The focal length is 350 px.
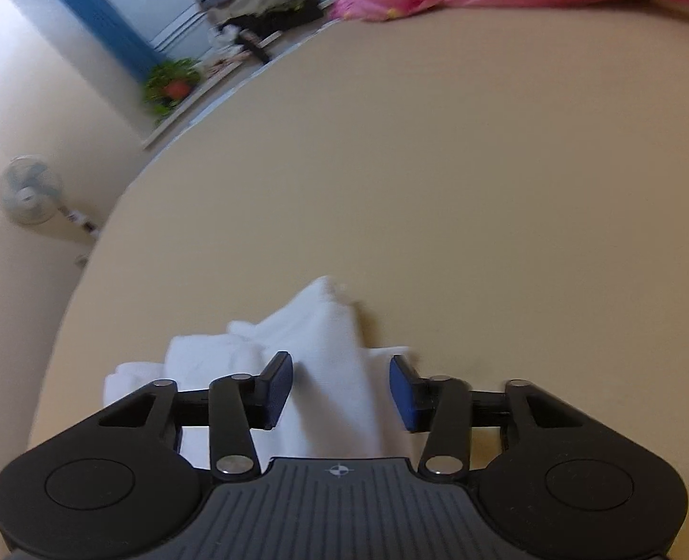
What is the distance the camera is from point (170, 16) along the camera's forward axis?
175.9 cm

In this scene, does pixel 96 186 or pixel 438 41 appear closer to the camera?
pixel 438 41

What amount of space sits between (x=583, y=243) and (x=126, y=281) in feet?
2.373

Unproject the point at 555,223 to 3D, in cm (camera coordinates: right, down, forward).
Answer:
(14.5, -3.9, 21.3)

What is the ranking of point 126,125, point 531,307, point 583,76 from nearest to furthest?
point 531,307 < point 583,76 < point 126,125

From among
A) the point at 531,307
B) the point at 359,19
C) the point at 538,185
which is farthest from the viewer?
the point at 359,19

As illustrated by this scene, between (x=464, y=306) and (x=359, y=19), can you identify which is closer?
(x=464, y=306)

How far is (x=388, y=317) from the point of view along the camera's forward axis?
0.801 feet

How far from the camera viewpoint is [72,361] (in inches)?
23.06

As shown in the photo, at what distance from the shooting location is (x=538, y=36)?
370 millimetres

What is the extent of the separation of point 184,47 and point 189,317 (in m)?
2.439

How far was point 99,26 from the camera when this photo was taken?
154.7 centimetres

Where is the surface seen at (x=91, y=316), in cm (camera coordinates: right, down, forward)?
(-56.6, 8.2, 64.9)

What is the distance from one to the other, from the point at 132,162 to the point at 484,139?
2.123 m

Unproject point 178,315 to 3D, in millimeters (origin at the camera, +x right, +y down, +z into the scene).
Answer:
(-206, 44, 410)

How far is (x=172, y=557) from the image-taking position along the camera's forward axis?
0.034m

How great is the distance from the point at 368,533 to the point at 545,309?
185 millimetres

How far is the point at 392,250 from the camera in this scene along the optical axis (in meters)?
0.280

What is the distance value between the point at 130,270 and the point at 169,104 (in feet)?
5.887

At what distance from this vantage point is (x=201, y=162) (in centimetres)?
77.1

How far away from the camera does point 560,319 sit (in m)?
0.178

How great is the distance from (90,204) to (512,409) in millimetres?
2442

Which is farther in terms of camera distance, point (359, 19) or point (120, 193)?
point (120, 193)
